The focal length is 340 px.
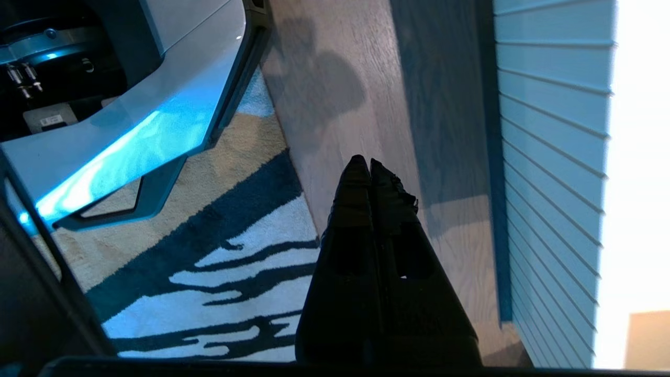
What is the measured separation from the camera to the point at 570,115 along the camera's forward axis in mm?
187

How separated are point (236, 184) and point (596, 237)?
0.568 meters

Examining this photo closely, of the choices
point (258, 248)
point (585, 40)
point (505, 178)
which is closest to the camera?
point (585, 40)

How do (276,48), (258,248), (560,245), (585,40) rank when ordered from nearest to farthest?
(585,40)
(560,245)
(276,48)
(258,248)

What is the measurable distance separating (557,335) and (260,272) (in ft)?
1.862

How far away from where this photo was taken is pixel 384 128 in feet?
1.917

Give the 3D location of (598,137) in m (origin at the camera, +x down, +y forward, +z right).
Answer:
(-0.026, 0.168, 0.131)

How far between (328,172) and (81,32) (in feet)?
1.294

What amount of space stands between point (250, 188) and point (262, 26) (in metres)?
0.356

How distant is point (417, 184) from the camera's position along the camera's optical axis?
24.41 inches

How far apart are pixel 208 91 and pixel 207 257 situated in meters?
0.468

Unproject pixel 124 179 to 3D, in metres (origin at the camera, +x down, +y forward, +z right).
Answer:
(-0.011, 0.401, -0.252)

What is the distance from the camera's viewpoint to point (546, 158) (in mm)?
225

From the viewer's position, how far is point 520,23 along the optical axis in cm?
22.3

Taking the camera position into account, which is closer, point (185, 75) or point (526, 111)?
point (526, 111)

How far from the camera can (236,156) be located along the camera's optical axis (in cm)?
62.2

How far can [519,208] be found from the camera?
29.4 cm

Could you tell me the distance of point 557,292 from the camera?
249 millimetres

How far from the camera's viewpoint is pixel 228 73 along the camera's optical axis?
33.3cm

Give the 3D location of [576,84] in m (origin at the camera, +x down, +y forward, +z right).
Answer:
(-0.055, 0.176, 0.126)

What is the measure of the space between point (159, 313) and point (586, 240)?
0.854 metres

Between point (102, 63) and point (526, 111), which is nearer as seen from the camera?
point (526, 111)

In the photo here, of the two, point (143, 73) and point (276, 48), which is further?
point (276, 48)
